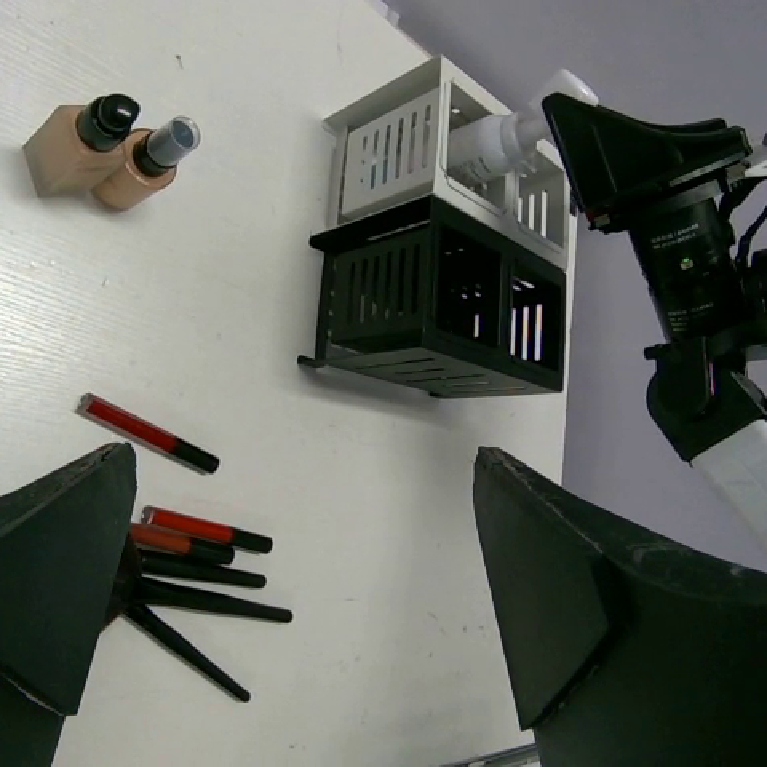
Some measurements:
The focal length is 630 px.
Prompt: Fingertips: closer than 20 inches to the tan bottle at (74, 151)?
Response: Yes.

